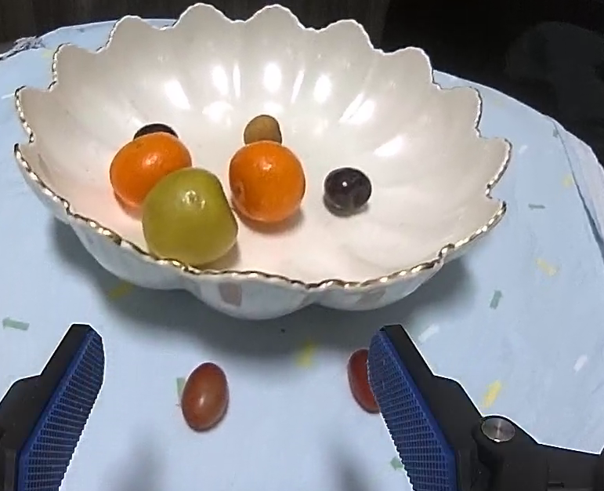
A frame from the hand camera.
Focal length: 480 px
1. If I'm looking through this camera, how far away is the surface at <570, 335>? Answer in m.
0.252
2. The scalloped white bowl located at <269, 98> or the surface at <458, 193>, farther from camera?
scalloped white bowl located at <269, 98>
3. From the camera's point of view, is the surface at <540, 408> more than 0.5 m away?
no
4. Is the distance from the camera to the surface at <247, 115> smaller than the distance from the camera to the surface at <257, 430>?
no
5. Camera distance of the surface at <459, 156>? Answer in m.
0.287
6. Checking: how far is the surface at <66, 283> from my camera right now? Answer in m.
0.228
